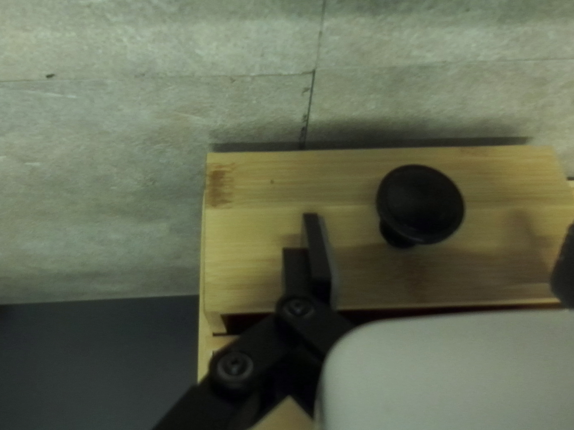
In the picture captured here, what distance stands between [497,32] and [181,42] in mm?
105

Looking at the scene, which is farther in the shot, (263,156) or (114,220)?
(114,220)

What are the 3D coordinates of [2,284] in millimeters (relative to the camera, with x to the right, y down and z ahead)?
(-248, 61, 358)

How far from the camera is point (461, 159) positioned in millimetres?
185

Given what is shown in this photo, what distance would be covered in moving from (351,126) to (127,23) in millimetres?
98

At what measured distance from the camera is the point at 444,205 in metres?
0.160

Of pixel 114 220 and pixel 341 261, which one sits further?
pixel 114 220

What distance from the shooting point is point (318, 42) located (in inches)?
5.62

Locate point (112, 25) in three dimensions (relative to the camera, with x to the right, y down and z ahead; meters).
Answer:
(-0.055, -0.060, 0.131)

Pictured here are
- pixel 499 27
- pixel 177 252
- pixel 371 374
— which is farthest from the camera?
pixel 177 252

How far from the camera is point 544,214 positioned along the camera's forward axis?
0.584ft

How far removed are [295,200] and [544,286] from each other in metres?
0.099

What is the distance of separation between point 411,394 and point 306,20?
0.369 feet

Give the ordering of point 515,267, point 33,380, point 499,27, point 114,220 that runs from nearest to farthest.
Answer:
1. point 499,27
2. point 515,267
3. point 114,220
4. point 33,380

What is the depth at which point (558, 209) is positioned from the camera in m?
0.180

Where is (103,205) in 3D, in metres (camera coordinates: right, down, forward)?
(-0.105, -0.006, 0.239)

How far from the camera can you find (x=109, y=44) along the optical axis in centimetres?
13.7

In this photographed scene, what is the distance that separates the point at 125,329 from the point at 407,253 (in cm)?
35.2

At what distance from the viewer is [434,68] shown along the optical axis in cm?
15.9

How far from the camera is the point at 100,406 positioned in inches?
15.88

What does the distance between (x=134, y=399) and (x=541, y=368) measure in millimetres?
415

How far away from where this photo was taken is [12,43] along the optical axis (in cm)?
13.4

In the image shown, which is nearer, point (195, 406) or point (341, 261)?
point (195, 406)
